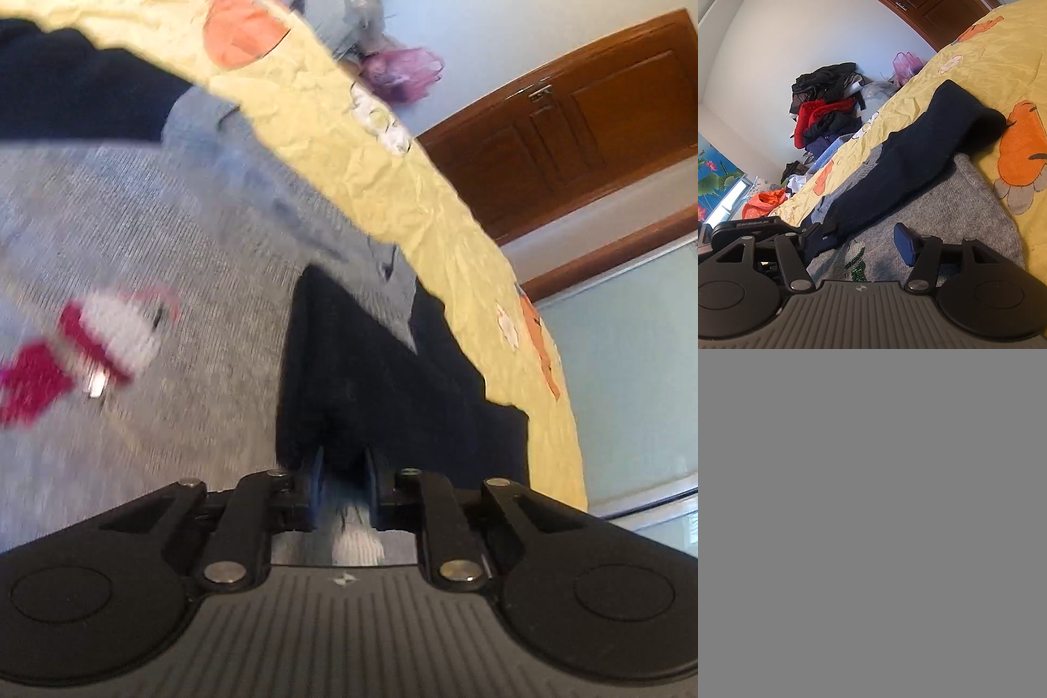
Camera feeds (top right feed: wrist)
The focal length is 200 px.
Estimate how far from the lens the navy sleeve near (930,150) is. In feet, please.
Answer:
0.6 ft
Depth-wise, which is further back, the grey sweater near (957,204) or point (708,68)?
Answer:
point (708,68)
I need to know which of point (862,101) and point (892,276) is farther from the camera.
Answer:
point (862,101)
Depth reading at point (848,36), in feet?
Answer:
5.9 ft
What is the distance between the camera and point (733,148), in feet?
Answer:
8.0 ft
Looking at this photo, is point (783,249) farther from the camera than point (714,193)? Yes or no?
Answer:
no
